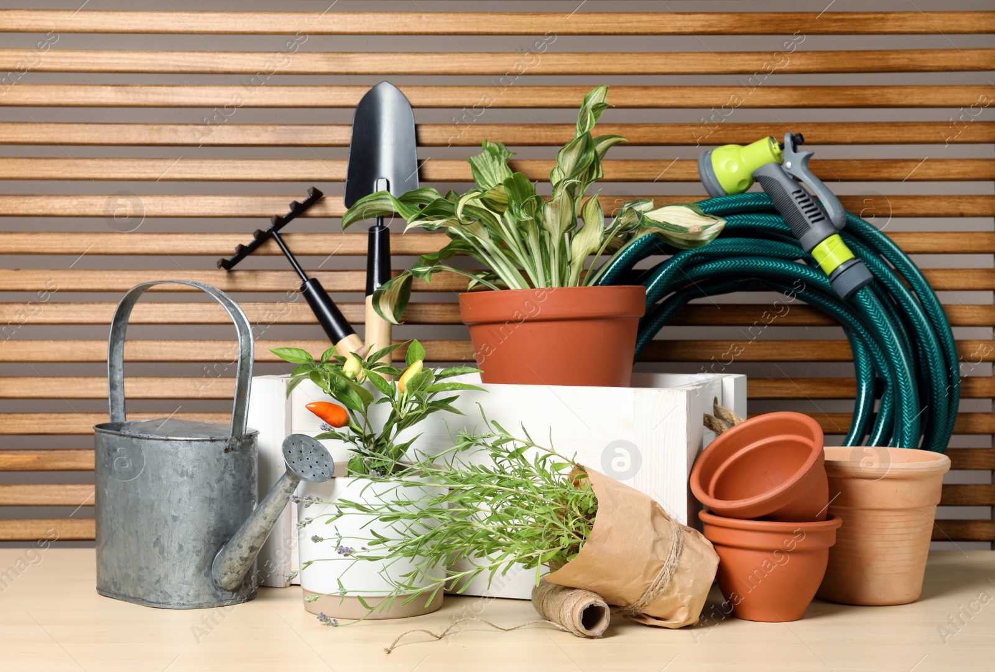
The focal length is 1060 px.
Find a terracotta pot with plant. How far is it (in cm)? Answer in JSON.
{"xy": [540, 260], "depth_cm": 84.8}
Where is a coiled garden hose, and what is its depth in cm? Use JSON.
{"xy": [865, 318], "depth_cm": 93.4}
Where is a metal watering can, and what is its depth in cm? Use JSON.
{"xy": [186, 489], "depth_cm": 77.7}
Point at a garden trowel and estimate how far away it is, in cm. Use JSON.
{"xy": [381, 173], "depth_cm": 101.1}
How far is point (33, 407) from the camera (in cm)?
107.8
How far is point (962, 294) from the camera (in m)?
1.039
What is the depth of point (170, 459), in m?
0.778
